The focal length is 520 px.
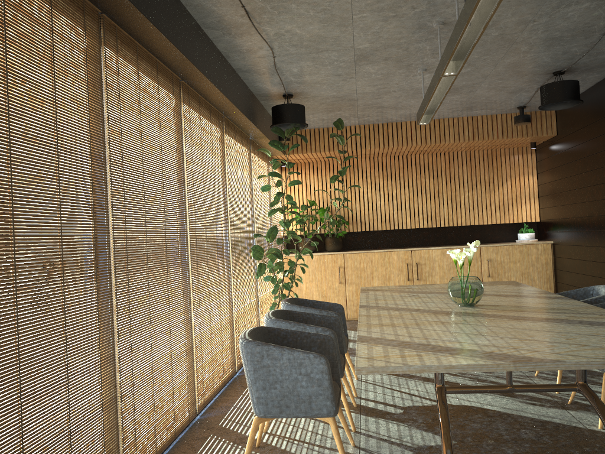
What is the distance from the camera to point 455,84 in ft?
22.9

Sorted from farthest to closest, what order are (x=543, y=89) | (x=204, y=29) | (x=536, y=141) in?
(x=536, y=141) > (x=543, y=89) > (x=204, y=29)

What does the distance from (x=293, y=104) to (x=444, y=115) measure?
3193 mm

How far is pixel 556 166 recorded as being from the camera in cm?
893

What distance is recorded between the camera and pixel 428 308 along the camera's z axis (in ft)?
14.3

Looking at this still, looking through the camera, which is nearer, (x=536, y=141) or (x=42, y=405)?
(x=42, y=405)

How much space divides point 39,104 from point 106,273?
3.55ft

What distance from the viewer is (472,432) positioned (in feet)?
13.3

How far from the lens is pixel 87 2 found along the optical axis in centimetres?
317

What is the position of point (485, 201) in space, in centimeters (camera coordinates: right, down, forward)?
(350, -48, 1002)

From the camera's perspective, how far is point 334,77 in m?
6.34

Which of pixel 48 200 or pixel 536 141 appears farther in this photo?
pixel 536 141

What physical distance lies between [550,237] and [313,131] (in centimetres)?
465

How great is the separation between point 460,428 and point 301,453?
51.0 inches

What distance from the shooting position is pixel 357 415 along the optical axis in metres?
4.56

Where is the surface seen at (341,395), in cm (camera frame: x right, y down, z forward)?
(32, 138, 429)

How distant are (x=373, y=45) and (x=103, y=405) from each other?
13.6 ft

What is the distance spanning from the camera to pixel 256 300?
7485 mm

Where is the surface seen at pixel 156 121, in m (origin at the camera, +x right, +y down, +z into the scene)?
(-1.15, -0.84, 4.15)

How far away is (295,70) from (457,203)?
528cm

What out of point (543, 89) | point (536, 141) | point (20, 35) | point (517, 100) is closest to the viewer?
point (20, 35)

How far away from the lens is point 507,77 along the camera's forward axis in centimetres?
674

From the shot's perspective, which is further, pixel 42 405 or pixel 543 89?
pixel 543 89
